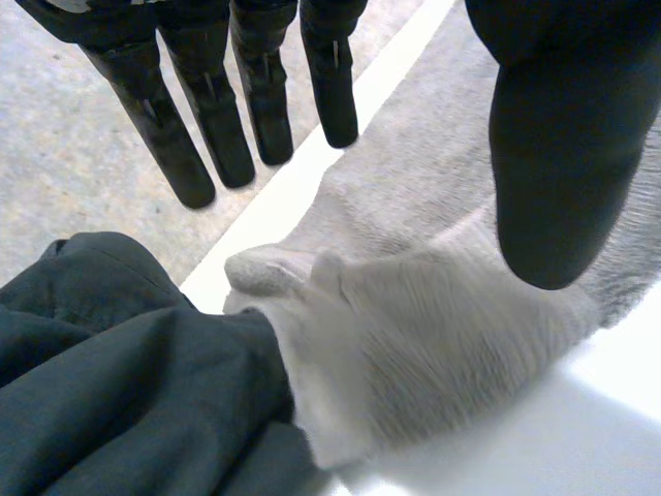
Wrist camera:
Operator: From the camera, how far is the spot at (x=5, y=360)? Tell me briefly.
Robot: The z-distance from the camera to the spot at (x=5, y=360) is 0.178 metres.
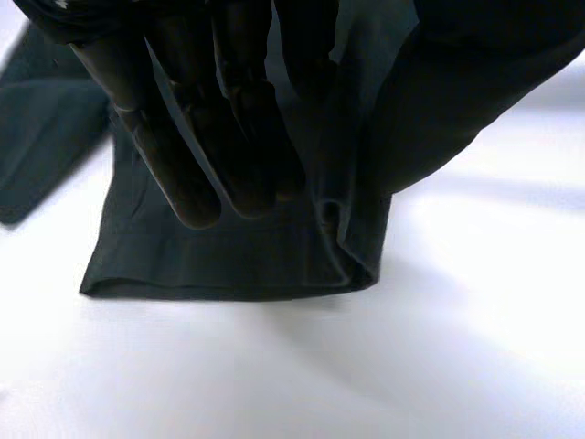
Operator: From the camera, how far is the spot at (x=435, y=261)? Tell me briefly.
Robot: The z-distance from the camera to the spot at (x=435, y=261) is 0.281 metres.
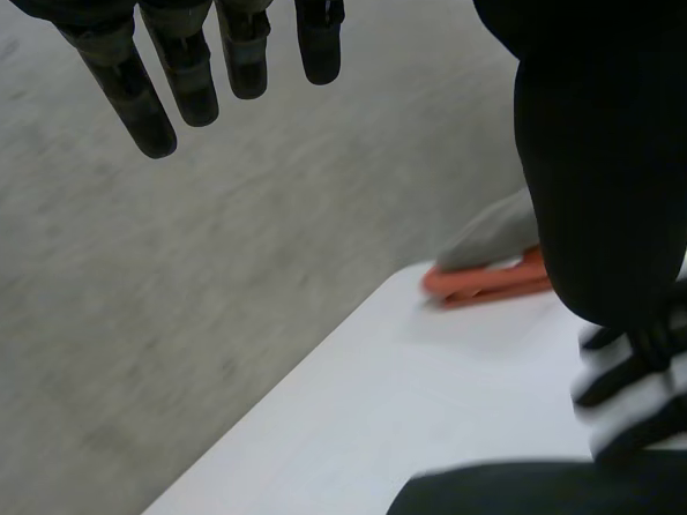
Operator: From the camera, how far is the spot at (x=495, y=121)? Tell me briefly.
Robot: The z-distance from the camera to the spot at (x=495, y=121) is 1.451 metres.
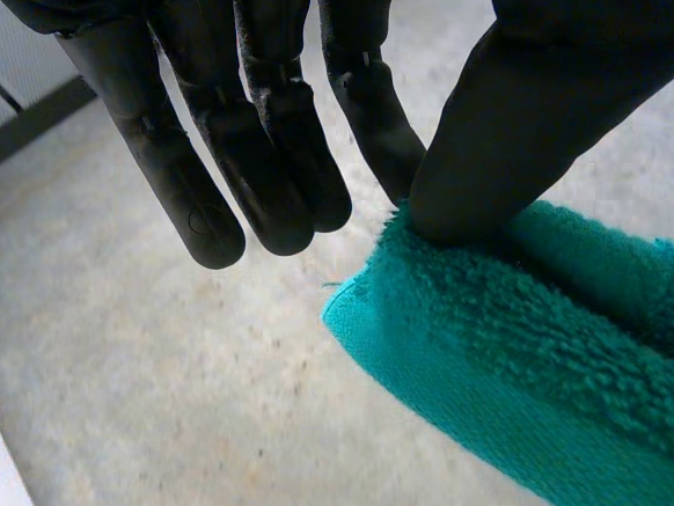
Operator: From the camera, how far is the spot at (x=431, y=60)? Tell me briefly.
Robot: The z-distance from the camera to the spot at (x=431, y=60) is 1.069 metres.
